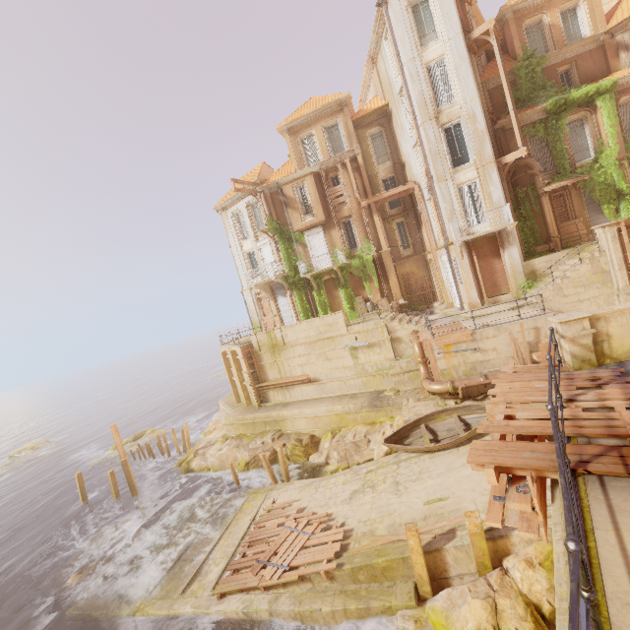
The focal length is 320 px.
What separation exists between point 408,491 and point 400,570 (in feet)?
9.81

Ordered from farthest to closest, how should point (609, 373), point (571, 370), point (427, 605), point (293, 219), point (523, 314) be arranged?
point (293, 219) > point (523, 314) > point (427, 605) > point (571, 370) > point (609, 373)

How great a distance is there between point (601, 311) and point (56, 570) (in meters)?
27.6

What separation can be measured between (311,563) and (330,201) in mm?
23331

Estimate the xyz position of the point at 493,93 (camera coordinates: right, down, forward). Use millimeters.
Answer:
(12841, -15955, 22641)

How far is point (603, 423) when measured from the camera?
4.75 meters

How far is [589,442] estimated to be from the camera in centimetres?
462

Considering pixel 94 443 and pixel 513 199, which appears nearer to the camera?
pixel 513 199

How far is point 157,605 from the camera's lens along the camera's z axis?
487 inches

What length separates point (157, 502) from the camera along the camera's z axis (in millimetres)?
22594

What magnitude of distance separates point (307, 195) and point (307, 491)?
2146 centimetres

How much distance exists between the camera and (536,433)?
5.01 meters

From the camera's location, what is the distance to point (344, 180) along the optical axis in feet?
83.0

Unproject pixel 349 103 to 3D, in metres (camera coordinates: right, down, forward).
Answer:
(2.81, -16.99, 25.34)

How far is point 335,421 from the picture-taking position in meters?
20.5

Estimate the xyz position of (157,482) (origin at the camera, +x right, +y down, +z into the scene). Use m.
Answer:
(-12.83, 13.72, 25.75)

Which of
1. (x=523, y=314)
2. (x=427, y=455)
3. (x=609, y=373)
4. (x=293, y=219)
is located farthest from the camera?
(x=293, y=219)

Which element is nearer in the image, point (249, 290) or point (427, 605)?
point (427, 605)

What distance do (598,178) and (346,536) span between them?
24886 mm

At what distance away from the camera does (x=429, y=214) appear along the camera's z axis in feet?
76.1

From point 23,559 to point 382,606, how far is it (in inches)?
966

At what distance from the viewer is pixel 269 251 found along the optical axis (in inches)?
1120

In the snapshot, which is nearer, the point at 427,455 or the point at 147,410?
the point at 427,455
